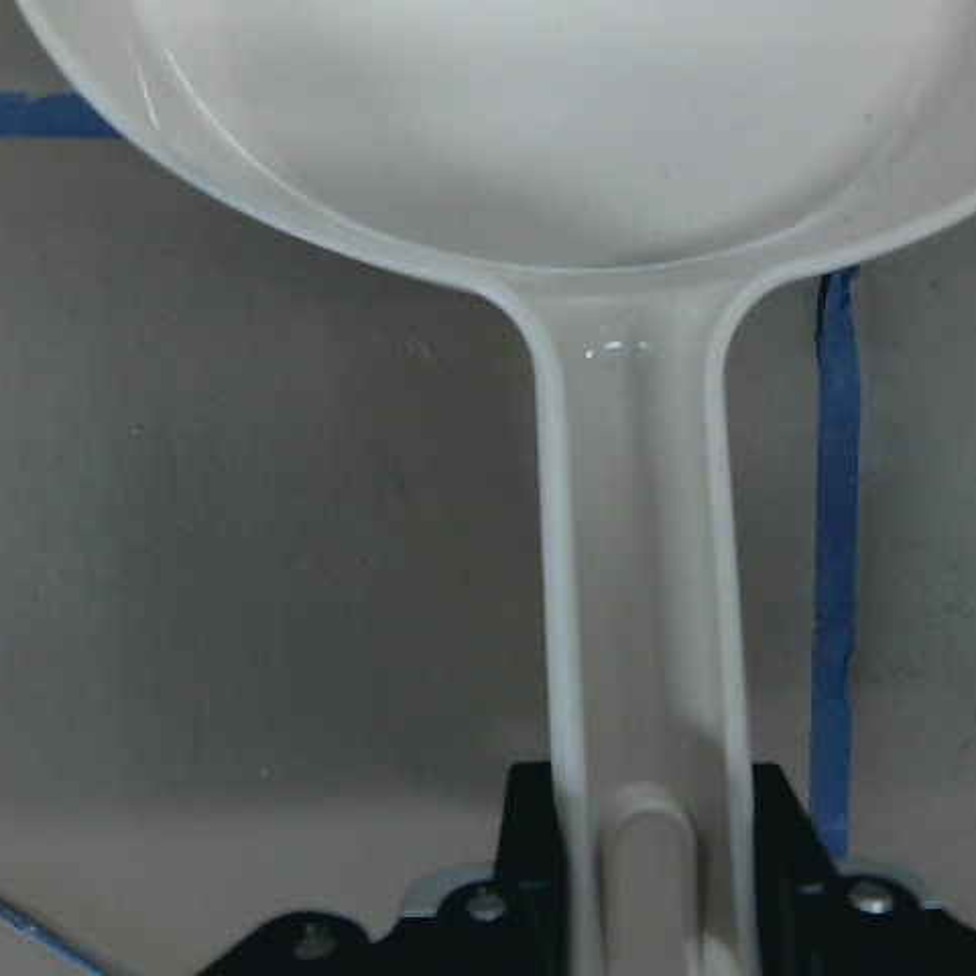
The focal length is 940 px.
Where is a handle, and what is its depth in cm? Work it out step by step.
Location: (641, 588)
Endpoints: (548, 635), (739, 630)
Size in the image = sqrt((739 - 548)^2 + (635 - 630)^2) = 191 px
Physical size: about 3.0 cm
Depth = focal length * physical size / size in the image = 940 * 3.0 / 191 = 14.8 cm
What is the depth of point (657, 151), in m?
0.20
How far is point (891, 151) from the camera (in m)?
0.19
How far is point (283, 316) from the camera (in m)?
0.22
